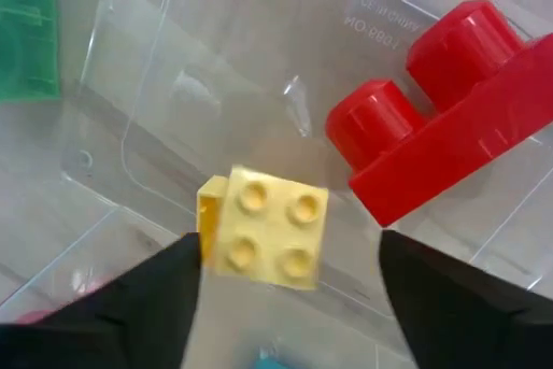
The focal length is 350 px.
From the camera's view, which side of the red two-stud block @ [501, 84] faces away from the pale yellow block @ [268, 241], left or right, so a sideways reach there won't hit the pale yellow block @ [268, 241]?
right
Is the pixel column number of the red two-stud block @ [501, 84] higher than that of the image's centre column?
yes
